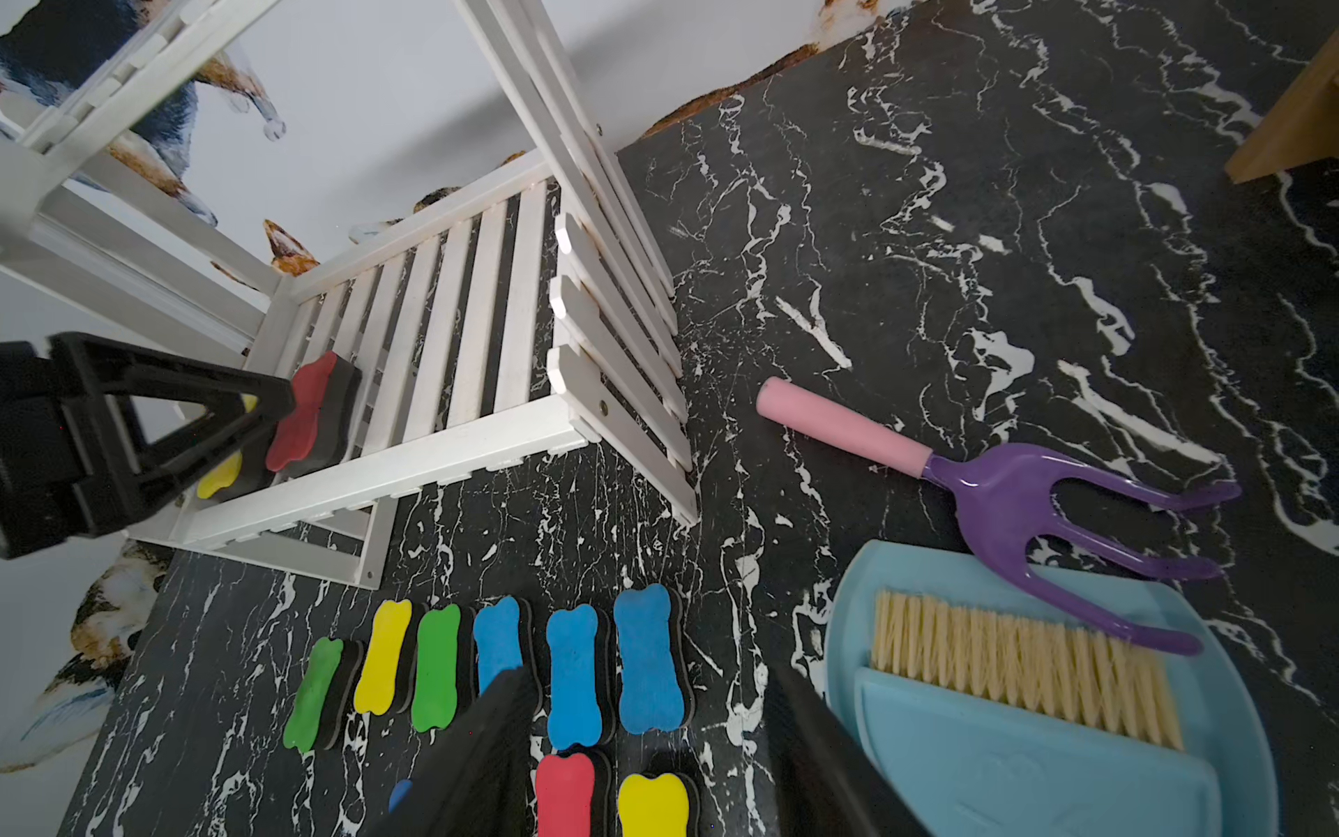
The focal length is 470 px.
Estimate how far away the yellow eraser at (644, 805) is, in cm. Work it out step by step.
Real span: about 3.9 cm
Endpoints: (617, 805), (690, 805)
Apparent span = 690 - 617 = 73 px
Depth = focal length * real span / apparent span = 470 * 3.9 / 73 = 25.1 cm
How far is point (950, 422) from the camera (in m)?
0.272
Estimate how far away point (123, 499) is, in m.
0.189
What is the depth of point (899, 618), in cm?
23.6
